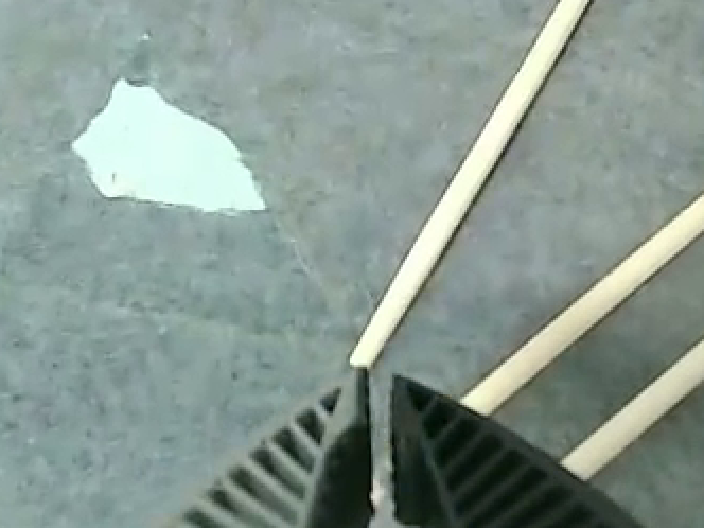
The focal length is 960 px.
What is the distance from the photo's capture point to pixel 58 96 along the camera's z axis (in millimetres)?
197

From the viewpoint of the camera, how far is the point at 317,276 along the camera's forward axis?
18.7 cm

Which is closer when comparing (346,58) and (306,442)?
(306,442)

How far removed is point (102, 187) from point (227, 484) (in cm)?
9.9

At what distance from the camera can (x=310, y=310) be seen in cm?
18.6

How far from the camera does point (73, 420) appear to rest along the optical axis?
7.39 inches

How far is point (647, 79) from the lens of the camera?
0.600ft

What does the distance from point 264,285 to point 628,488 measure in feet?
0.256

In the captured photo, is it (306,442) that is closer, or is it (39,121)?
(306,442)

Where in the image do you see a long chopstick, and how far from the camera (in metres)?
[537, 60], 0.184 metres

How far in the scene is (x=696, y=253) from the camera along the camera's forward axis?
0.584ft

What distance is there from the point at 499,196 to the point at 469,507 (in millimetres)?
89

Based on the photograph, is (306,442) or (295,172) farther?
(295,172)

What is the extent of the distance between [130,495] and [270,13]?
9.6 cm

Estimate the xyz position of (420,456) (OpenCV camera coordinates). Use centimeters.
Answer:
(0.8, 2.3, 11.6)

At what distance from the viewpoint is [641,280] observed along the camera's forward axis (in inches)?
7.01

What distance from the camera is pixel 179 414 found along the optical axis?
185 mm

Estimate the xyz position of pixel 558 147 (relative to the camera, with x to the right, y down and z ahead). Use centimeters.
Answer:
(4.0, -2.3, 18.3)
